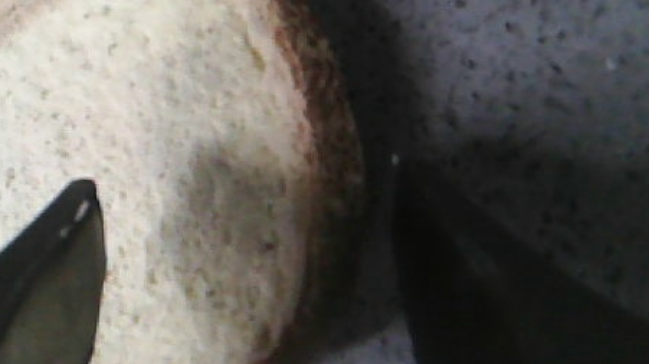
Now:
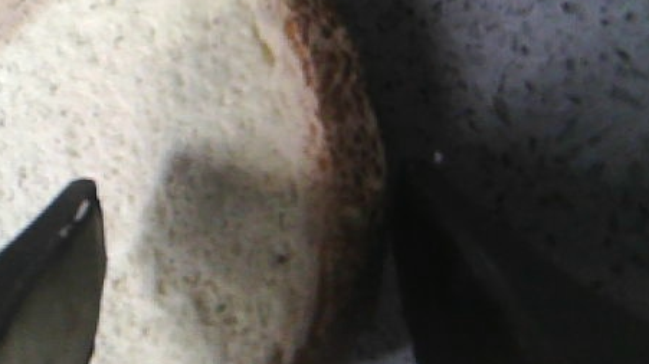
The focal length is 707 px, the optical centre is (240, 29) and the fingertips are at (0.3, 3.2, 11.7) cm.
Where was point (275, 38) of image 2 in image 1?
[266, 45]
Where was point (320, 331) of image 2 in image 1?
[306, 310]
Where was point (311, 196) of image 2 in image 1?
[299, 187]
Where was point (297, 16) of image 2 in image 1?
[286, 26]
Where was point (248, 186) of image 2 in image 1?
[238, 180]
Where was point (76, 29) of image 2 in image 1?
[69, 37]
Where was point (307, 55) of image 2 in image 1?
[296, 61]
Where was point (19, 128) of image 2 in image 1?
[8, 131]
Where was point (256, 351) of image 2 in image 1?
[245, 331]
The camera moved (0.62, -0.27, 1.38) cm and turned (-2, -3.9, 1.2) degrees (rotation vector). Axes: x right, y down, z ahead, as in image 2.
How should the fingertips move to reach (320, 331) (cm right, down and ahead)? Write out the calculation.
Match in image 1: (306, 310)
Lens distortion: small
Without the rotation = (306, 310) rotated by (2, 3.9, -1.2) degrees = (359, 282)
Shift in y = 282 - 331 = -49 px
Pixels from centre = 282 - 29 = 253 px
Depth = (focal length · move down - pixels from centre · move ahead) / shift = (707 · (-0.27) - 253 · 1.38) / (-49) = (-190.89 - 349.14) / (-49) = -540.03 / (-49) = 11.0 cm
Right of the camera = (x - centre x) · depth / focal length = (320 - 240) · 11.0 / 707 = 1.2 cm
Down from the camera = (y - centre y) · depth / focal length = (331 - 29) · 11.0 / 707 = 4.7 cm
Offset = (right, down, depth) - fingertips = (1.2, 4.7, 11.0) - (0.3, 3.2, 11.7) = (0.9, 1.5, -0.7) cm
Between the fingers? maybe
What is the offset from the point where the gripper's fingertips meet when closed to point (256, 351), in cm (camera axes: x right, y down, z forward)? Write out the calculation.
Match in image 1: (245, 331)
Lens distortion: small
Without the rotation = (245, 331) rotated by (2, 3.9, -1.2) degrees = (299, 302)
Shift in y = 302 - 351 = -49 px
Pixels from centre = 302 - 29 = 273 px
Depth = (focal length · move down - pixels from centre · move ahead) / shift = (707 · (-0.27) - 273 · 1.38) / (-49) = (-190.89 - 376.74) / (-49) = -567.63 / (-49) = 11.6 cm
Right of the camera = (x - centre x) · depth / focal length = (256 - 240) · 11.6 / 707 = 0.3 cm
Down from the camera = (y - centre y) · depth / focal length = (351 - 29) · 11.6 / 707 = 5.3 cm
Offset = (right, down, depth) - fingertips = (0.3, 5.3, 11.6) - (0.3, 3.2, 11.7) = (0.0, 2.1, -0.1) cm
Between the fingers? no
